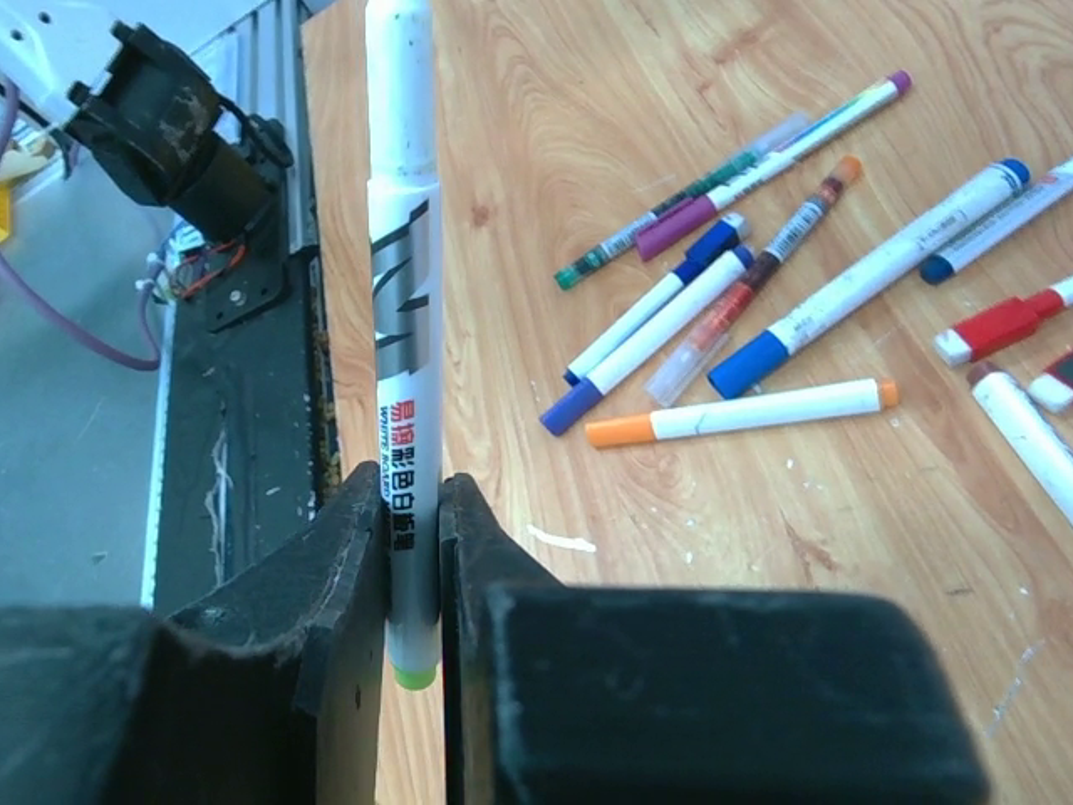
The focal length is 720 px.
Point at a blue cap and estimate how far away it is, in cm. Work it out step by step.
Pixel: (761, 356)
Edges: (717, 389), (780, 342)
Span in pixels = √((780 - 717)² + (389 - 342)²) = 79 px
Actual span ≈ 3.2 cm
Distance from the camera = focal length · actual span / span in pixels = 720 · 3.2 / 79 = 29.2 cm
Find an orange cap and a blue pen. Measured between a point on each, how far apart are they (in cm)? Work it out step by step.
Orange cap: pixel (612, 431), depth ≈ 31.9 cm
Blue pen: pixel (726, 233), depth ≈ 32.9 cm
Offset across the image ≈ 10.6 cm
Depth offset = 32.9 - 31.9 = 1.0 cm
Straight-line distance = √(offset across the image² + depth offset²) = √(10.6² + 1.0²) = 10.6 cm
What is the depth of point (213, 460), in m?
0.45
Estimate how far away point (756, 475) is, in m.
0.29
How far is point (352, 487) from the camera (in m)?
0.13
